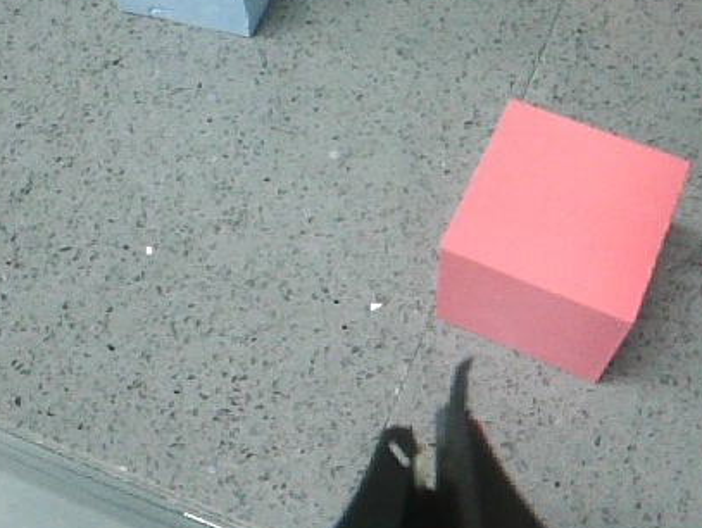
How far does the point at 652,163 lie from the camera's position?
0.26 m

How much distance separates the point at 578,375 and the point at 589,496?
4.1 centimetres

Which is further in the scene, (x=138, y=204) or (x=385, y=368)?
(x=138, y=204)

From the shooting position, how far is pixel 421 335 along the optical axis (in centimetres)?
30.5

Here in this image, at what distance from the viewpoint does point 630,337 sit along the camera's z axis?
0.982ft

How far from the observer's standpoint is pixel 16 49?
0.38m

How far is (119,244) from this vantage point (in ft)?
1.08

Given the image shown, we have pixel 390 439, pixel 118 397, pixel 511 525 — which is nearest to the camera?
pixel 511 525

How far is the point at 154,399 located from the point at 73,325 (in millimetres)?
43

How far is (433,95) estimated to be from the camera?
0.35m

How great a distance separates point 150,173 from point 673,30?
227mm

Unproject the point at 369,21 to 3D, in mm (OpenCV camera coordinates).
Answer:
(8, -105, 369)

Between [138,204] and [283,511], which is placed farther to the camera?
[138,204]

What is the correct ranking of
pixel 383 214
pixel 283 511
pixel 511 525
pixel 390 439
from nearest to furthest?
pixel 511 525
pixel 390 439
pixel 283 511
pixel 383 214

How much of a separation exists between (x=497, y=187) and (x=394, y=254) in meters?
0.07

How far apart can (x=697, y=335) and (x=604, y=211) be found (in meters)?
0.08

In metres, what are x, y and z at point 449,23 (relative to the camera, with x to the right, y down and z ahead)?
(0.043, -0.104, 0.366)

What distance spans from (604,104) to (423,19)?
8.7 centimetres

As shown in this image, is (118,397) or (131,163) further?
(131,163)

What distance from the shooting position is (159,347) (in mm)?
311

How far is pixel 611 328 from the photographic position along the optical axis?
0.25m

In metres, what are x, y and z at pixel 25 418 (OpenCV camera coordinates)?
(-0.111, 0.053, 0.304)

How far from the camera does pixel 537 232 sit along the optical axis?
254 millimetres
